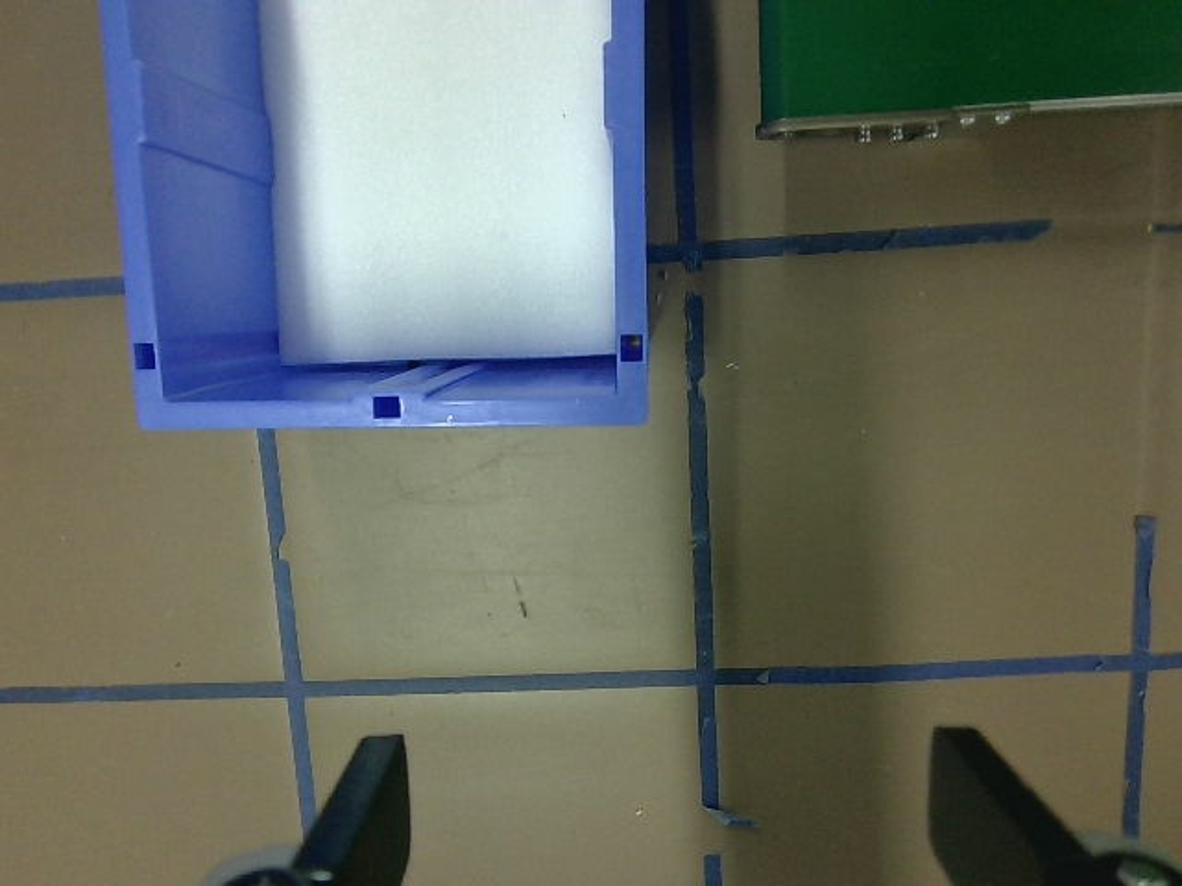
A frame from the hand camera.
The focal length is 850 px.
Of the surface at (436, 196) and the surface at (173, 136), the surface at (436, 196) is lower.
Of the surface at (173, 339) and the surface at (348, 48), the surface at (348, 48) is lower.
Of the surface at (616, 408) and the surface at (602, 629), the surface at (602, 629) is lower.
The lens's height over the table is 18 in.
